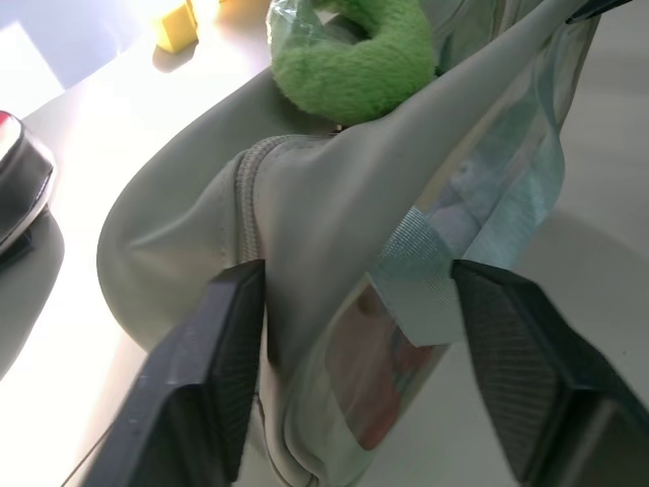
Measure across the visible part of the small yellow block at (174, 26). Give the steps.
Physical size ≈ 5.3 cm
Edges: (156, 32), (195, 21)
Size in pixels = √((195 - 156)² + (32 - 21)²) = 41 px
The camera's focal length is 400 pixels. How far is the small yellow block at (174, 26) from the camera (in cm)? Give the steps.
Depth = focal length × physical size / size in pixels = 400 × 5.3 / 41 = 51.7 cm
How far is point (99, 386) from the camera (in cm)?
23.6
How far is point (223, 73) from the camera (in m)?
0.463
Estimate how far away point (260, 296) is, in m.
0.093
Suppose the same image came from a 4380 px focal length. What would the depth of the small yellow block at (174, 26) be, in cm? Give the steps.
Depth = focal length × physical size / size in pixels = 4380 × 5.3 / 41 = 566.2 cm
